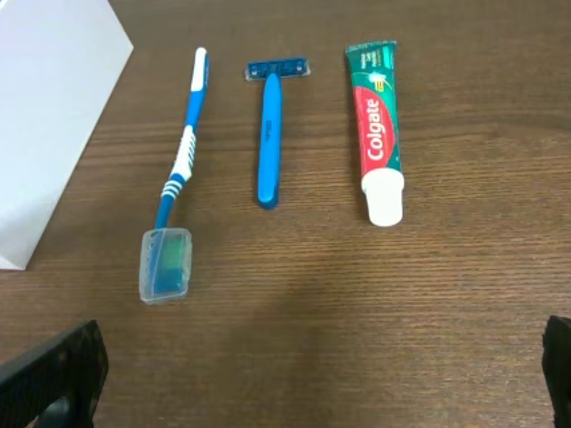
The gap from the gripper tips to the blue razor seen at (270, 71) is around 23.5 cm.
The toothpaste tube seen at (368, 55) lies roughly 22.7 cm from the fingertips.
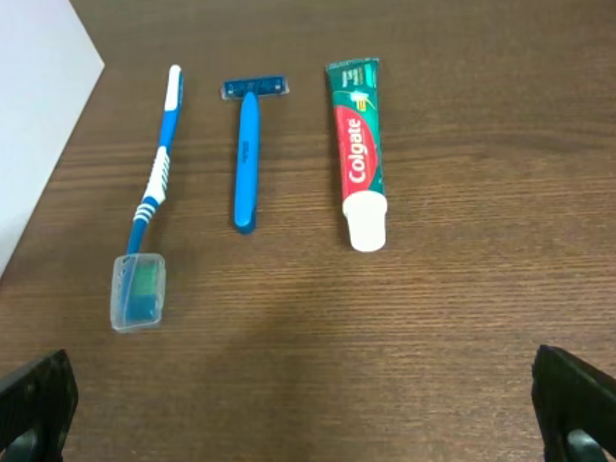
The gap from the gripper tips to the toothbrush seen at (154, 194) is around 17.7 cm.
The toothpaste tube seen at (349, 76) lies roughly 22.5 cm from the fingertips.
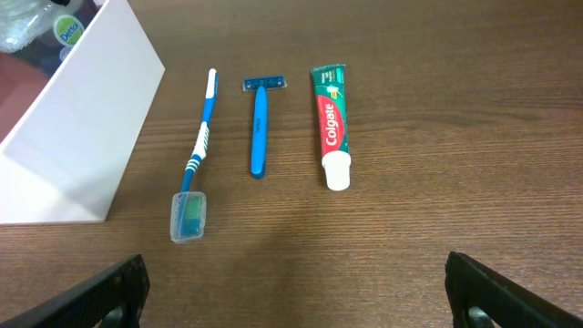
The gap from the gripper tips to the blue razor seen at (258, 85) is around 23.6 cm.
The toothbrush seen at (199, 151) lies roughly 17.8 cm from the fingertips.
